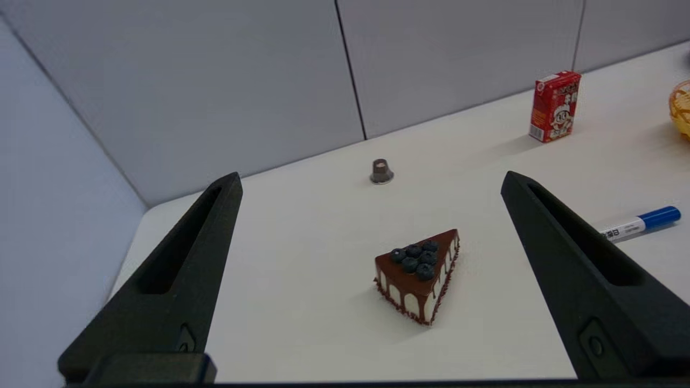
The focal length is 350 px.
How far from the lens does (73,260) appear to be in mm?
421

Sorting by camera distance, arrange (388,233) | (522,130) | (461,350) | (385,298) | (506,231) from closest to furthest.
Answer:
1. (461,350)
2. (385,298)
3. (506,231)
4. (388,233)
5. (522,130)

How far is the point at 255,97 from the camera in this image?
540mm

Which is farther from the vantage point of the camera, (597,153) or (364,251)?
(597,153)

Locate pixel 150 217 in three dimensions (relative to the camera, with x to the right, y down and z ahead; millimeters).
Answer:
(-338, 32, 583)

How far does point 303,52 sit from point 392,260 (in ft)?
1.15

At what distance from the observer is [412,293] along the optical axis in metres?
0.31

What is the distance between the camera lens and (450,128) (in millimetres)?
592

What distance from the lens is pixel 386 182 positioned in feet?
1.68

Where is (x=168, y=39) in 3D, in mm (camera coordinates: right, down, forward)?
(-247, -217, 468)

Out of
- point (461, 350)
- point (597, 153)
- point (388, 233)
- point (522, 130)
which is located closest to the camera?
point (461, 350)

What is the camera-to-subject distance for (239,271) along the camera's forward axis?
435 mm

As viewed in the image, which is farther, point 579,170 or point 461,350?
point 579,170

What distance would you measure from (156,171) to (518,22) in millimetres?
645

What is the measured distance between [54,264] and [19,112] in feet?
0.60

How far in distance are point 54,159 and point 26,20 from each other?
6.76 inches

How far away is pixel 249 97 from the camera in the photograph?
1.767ft

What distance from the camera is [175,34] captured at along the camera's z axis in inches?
18.39

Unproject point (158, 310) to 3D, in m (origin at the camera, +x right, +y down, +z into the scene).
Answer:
(-0.038, 0.022, 0.069)

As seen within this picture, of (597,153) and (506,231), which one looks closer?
(506,231)

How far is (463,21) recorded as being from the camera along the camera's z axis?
54.4cm

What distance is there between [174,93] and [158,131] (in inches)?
2.69

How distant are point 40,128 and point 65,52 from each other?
0.11m
